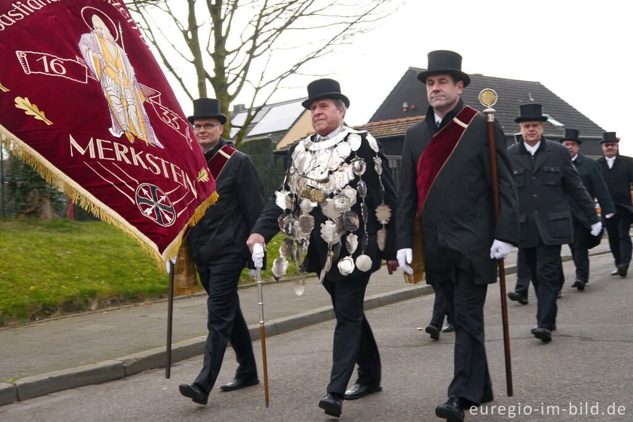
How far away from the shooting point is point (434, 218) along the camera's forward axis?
167 inches

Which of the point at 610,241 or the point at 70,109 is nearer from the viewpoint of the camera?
the point at 70,109

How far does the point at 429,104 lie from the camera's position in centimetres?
450

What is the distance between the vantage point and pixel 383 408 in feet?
14.6

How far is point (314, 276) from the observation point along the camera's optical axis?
12188 mm

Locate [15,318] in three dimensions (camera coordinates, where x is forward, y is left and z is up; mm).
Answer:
(7652, 3379, -1209)

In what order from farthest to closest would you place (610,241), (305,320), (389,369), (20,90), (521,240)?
(610,241) > (305,320) > (521,240) > (389,369) > (20,90)

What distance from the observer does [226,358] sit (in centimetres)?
654

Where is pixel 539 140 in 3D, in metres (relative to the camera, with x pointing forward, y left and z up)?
(6.86, -2.24, 0.71)

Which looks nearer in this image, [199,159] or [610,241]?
[199,159]

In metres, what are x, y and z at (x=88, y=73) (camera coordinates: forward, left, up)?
(4.22, 1.41, 0.85)

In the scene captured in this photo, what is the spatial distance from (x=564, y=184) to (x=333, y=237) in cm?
341

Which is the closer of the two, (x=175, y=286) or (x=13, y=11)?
(x=13, y=11)

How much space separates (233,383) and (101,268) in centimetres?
501

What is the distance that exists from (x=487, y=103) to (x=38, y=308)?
587 centimetres

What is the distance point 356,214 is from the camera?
4.48 m

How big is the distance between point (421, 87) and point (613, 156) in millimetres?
28186

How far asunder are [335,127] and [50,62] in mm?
1828

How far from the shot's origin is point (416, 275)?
4.44m

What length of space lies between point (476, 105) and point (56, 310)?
27095 mm

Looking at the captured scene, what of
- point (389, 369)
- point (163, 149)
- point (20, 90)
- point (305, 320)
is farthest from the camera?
point (305, 320)

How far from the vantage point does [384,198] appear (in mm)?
4602

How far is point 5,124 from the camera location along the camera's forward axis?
3.83 metres
